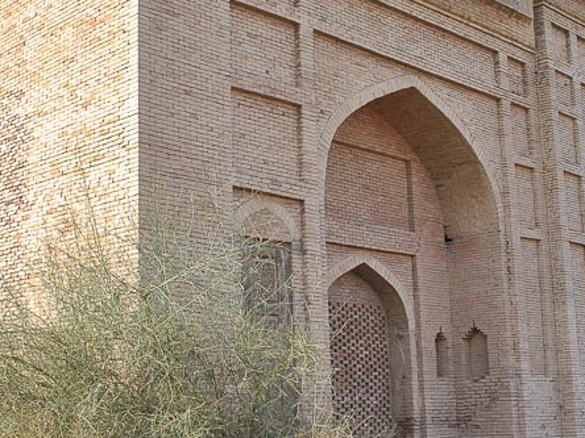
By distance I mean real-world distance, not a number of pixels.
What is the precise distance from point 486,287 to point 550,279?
3.15 feet

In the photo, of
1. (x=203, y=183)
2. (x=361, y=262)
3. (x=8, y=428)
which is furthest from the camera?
(x=361, y=262)

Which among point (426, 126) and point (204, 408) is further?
point (426, 126)

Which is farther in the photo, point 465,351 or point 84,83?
point 465,351

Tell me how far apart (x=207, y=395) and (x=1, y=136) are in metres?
4.59

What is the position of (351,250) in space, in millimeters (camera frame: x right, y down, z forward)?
(637, 342, 11808)

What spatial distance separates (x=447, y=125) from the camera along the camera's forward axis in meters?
12.4

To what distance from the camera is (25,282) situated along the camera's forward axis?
32.4 ft

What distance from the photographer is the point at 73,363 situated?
687 centimetres

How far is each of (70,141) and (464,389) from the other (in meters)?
5.73

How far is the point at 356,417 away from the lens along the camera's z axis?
1182cm

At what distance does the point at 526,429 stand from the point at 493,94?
3.93 meters

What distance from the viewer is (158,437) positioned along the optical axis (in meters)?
6.74

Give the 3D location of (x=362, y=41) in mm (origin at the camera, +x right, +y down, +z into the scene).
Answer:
(738, -1862, 11293)

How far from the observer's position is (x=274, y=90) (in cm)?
1020

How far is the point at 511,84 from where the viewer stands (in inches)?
525

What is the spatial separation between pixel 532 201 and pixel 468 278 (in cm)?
132

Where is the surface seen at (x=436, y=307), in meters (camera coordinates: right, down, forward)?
(1.70, 1.04, 12.84)

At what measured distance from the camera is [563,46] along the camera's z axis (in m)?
14.3

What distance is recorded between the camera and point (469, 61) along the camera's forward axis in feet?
41.8

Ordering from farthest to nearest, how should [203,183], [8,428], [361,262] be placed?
[361,262]
[203,183]
[8,428]

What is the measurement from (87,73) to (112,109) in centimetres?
59
